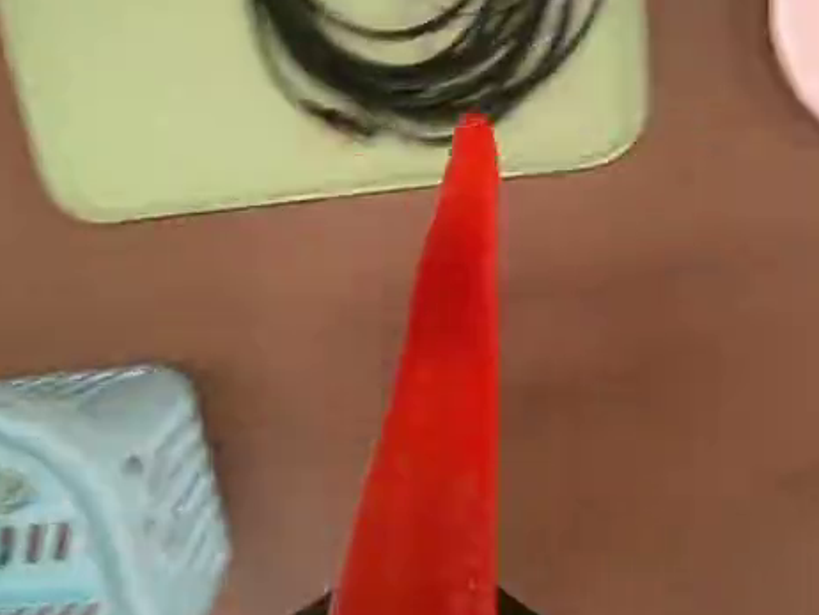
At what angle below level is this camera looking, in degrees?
Approx. 77°
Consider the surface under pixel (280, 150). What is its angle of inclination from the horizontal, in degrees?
Approx. 0°
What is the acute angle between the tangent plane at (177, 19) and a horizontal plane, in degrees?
Approx. 0°
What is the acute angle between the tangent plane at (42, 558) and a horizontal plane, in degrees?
Approx. 1°
